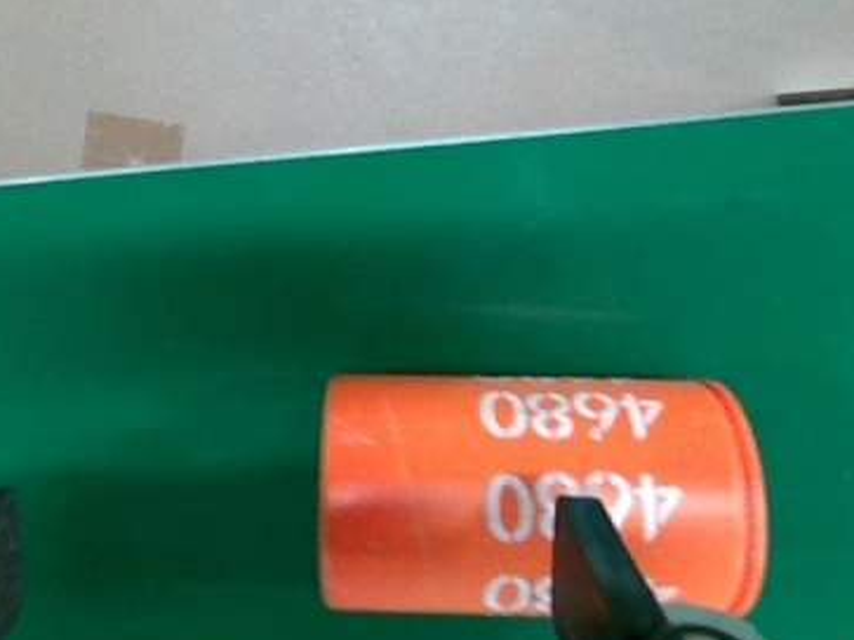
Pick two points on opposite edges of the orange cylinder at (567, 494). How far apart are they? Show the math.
Physical size ≈ 8.2 cm
Edge pixels: (321, 494), (763, 494)
Size in pixels = 763 - 321 = 442 px
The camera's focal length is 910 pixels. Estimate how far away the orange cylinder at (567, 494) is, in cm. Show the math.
Depth = focal length · physical size / size in pixels = 910 · 8.2 / 442 = 16.9 cm
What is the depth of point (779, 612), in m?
0.204
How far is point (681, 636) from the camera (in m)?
0.107
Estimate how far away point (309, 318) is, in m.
0.201
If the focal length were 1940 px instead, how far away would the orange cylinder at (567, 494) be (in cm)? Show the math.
Depth = focal length · physical size / size in pixels = 1940 · 8.2 / 442 = 36.0 cm
